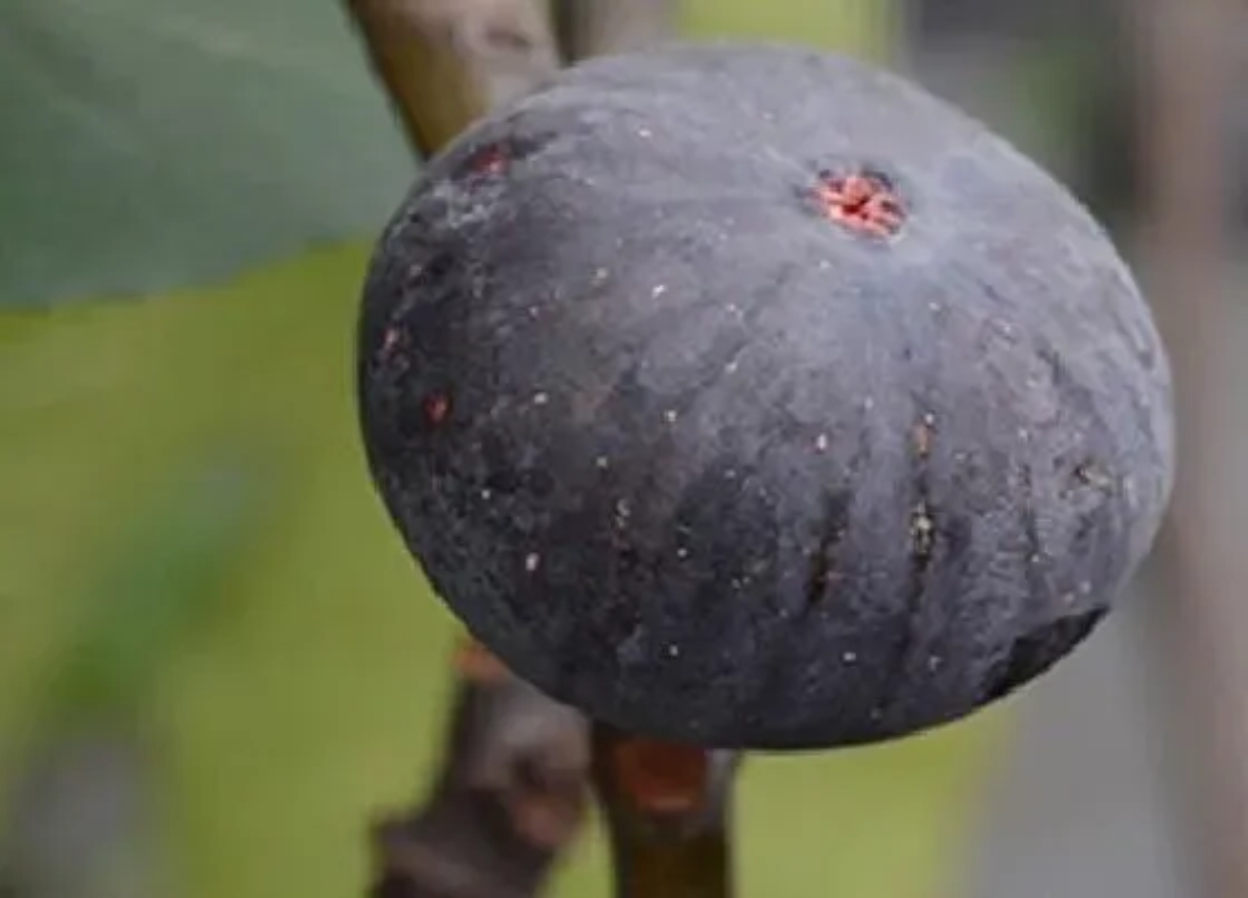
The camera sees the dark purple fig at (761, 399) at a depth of 262mm.
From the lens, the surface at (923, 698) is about 273mm away.
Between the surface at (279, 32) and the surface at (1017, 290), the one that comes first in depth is the surface at (1017, 290).
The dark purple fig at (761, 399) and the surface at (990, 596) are 20mm apart.
